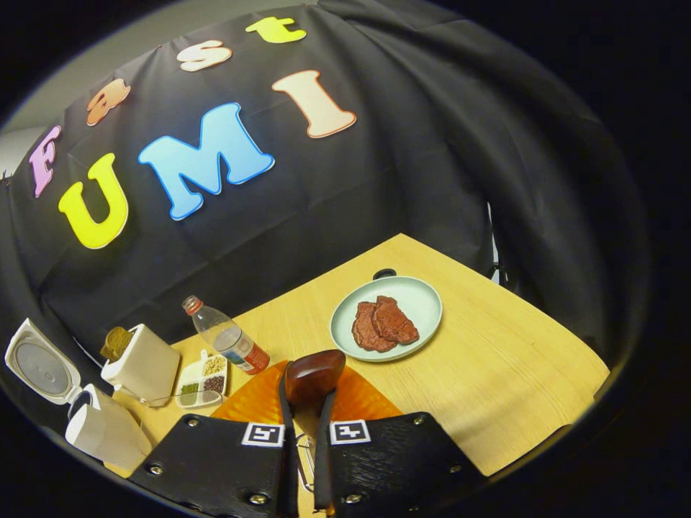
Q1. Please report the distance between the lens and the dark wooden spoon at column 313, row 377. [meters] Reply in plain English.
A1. Roughly 0.090 meters from the viewpoint.

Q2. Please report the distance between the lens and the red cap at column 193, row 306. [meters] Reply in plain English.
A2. Roughly 0.280 meters from the viewpoint.

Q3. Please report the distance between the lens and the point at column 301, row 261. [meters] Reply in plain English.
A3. Roughly 0.679 meters from the viewpoint.

